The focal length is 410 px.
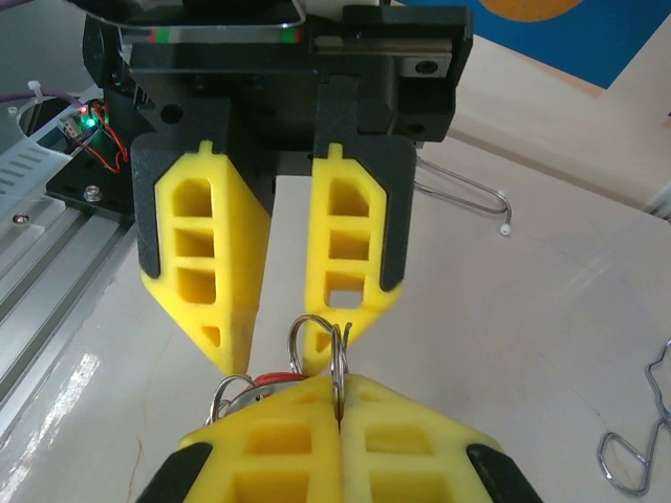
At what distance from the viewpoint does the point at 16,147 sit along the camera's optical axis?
0.339 meters

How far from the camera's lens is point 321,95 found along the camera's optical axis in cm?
10.6

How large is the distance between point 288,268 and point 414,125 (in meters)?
0.231

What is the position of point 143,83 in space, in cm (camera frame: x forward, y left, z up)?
(11.1, 5.2, 4.6)

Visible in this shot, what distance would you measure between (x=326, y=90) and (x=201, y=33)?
0.122 ft

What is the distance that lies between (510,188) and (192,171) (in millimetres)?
548

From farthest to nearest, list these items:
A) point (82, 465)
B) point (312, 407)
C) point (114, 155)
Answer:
point (114, 155), point (82, 465), point (312, 407)

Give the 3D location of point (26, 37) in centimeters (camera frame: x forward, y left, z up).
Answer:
(41.9, 31.5, 22.0)

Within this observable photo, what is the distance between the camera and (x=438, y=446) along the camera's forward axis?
0.064 meters

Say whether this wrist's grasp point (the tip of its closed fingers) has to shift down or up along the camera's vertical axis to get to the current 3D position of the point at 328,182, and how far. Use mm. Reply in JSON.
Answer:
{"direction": "up", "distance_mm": 51}

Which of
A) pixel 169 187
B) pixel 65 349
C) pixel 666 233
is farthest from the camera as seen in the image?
pixel 666 233

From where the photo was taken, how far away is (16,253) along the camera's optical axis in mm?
279

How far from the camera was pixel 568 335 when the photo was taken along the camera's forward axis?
1.324ft

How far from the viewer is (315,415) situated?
7.3 centimetres

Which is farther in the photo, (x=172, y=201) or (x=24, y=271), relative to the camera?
(x=24, y=271)

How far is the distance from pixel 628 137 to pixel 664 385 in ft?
1.386

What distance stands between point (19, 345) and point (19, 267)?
0.059 metres

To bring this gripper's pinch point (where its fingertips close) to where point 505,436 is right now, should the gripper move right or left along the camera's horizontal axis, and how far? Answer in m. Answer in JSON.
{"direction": "right", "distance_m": 0.128}

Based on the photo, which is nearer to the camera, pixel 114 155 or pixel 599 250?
pixel 114 155

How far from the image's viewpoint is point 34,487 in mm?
202

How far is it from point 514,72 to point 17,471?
0.688 m

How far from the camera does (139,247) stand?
112 mm

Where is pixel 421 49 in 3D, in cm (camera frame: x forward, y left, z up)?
(11.0, -2.4, 5.4)

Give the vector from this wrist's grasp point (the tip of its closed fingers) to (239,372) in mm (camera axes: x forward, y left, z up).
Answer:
(28, 29, -2)

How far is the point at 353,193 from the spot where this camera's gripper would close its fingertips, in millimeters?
51

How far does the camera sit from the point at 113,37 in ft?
0.933

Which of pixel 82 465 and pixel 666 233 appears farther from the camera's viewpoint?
pixel 666 233
